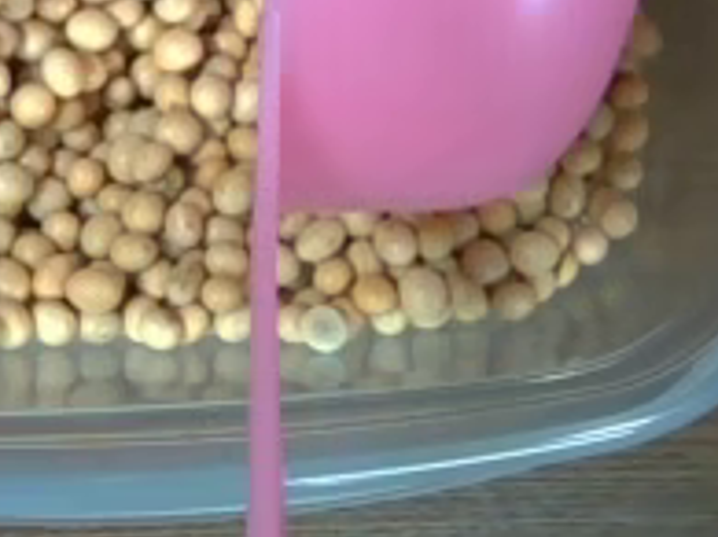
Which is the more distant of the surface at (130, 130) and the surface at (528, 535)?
surface at (528, 535)
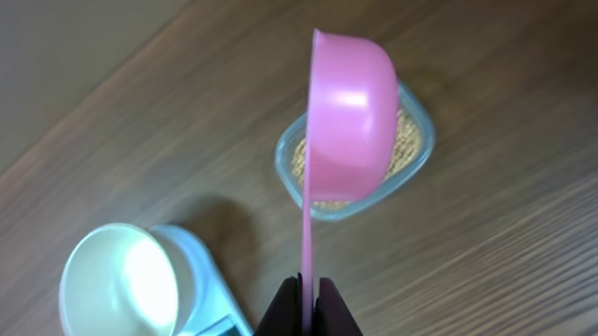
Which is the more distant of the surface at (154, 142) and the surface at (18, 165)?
surface at (18, 165)
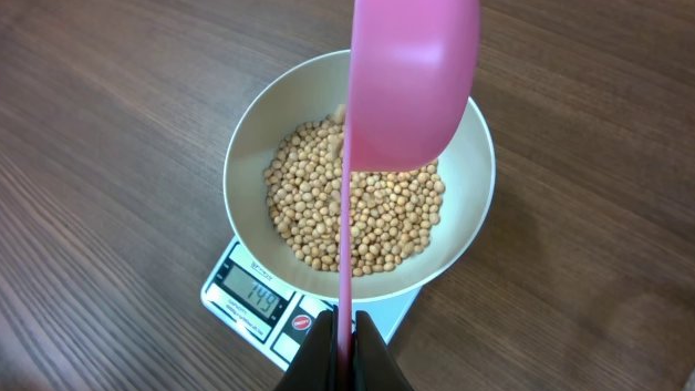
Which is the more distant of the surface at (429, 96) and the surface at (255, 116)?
surface at (255, 116)
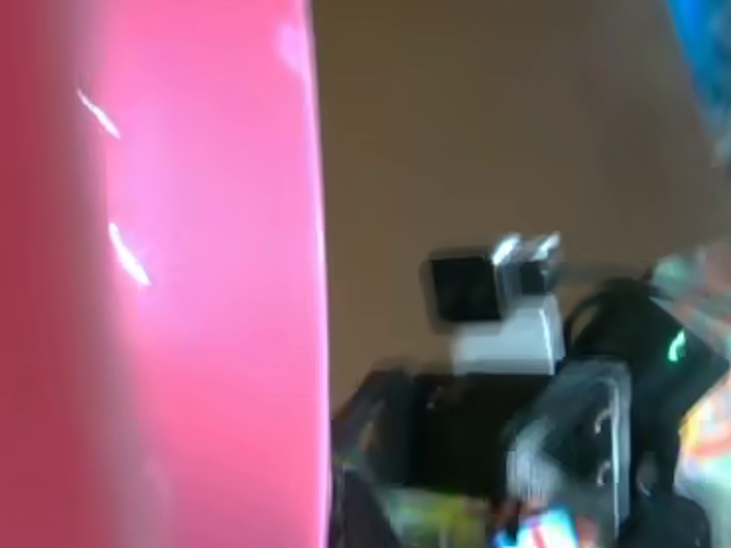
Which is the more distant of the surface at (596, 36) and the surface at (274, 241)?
surface at (596, 36)
